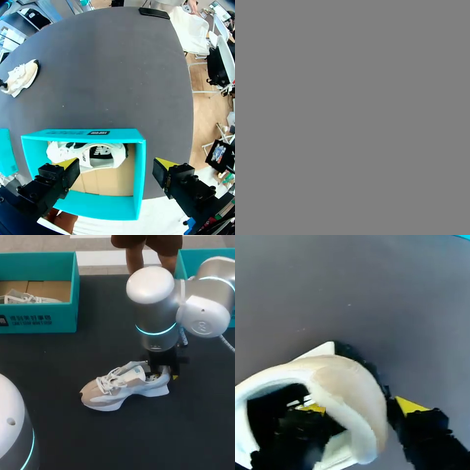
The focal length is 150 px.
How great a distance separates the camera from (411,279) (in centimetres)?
18.5

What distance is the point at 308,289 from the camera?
0.549ft

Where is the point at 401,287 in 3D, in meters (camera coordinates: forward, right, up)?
(0.183, 0.066, 0.087)

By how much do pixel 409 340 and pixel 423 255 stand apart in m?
0.150

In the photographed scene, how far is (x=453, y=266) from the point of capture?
200mm

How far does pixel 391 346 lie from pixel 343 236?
0.572 ft

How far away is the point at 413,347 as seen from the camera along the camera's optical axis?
7.18 inches

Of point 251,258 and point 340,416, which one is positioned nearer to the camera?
point 340,416

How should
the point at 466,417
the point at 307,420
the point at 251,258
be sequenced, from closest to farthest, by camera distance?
the point at 307,420
the point at 251,258
the point at 466,417

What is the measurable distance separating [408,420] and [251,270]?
0.825ft

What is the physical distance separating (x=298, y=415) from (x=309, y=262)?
7.04 inches

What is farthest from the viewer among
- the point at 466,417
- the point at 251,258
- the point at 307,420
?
the point at 466,417

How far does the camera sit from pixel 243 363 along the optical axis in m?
0.155

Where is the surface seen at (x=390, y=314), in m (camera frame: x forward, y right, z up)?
(0.180, 0.047, 0.048)

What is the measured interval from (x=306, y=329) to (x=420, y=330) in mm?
144

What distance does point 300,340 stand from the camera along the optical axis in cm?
16.5

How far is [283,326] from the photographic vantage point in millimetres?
163

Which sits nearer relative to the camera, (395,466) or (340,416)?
(340,416)

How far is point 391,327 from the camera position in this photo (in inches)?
7.06

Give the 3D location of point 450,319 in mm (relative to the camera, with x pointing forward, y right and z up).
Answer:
(192, 149, 48)

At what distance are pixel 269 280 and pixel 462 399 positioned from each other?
0.340 metres

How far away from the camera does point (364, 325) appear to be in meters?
0.175

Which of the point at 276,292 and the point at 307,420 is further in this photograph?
the point at 276,292
